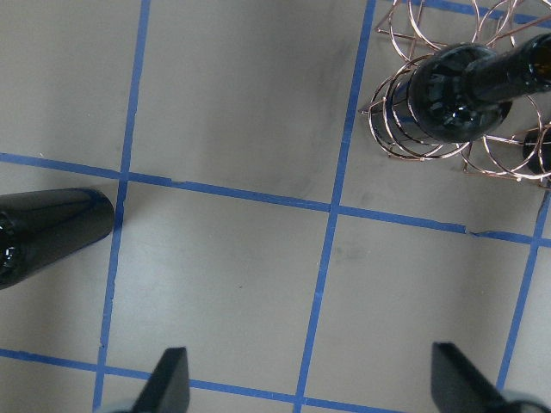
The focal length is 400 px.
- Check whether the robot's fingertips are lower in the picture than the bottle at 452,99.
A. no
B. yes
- B. yes
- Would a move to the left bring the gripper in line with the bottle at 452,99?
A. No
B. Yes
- A. No
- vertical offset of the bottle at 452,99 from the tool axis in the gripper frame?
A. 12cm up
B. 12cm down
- A. 12cm up
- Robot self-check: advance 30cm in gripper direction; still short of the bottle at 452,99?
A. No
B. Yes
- A. No
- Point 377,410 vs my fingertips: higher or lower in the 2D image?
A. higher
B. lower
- B. lower
